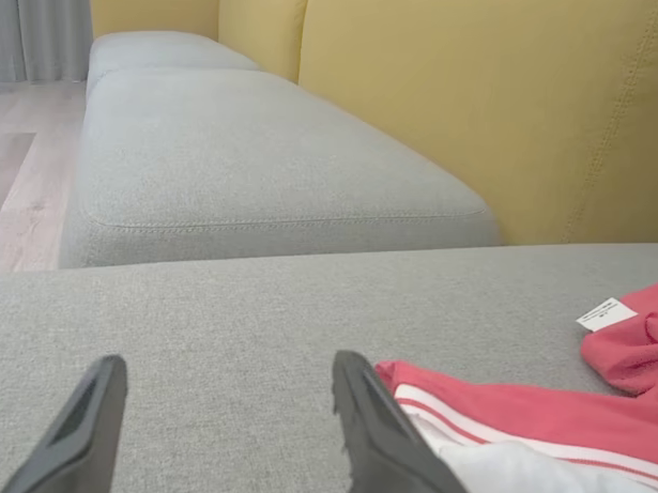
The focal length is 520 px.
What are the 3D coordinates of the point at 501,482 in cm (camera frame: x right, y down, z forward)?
(5.5, 7.6, 17.0)

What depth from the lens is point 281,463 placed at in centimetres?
22.5

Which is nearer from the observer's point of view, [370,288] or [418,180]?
[370,288]

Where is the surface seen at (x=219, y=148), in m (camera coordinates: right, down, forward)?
(-0.153, -0.138, 0.744)

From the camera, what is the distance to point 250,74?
4.730 ft

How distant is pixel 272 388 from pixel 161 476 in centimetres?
8.0

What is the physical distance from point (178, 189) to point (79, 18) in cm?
324.6

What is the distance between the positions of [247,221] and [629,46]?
456mm

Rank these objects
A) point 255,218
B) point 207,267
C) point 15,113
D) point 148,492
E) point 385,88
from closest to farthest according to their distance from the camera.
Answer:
point 148,492 → point 207,267 → point 255,218 → point 385,88 → point 15,113

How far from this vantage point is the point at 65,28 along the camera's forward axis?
3.23 metres

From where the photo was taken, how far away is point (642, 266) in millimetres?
500

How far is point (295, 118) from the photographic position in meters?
0.96

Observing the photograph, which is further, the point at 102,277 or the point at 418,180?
the point at 418,180

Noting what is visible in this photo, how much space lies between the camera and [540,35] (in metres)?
0.76

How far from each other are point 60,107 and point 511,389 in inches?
113.71

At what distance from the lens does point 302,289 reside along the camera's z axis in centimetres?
38.6

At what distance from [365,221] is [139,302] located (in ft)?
1.20

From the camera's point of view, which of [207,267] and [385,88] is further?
[385,88]

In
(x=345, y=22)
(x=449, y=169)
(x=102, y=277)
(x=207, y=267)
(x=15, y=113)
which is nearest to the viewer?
(x=102, y=277)

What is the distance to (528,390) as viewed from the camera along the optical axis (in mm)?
254

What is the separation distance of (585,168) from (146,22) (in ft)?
8.15

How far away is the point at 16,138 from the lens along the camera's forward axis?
2.03 m

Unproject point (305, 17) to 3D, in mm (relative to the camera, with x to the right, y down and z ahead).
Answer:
(-75, -645, 1597)
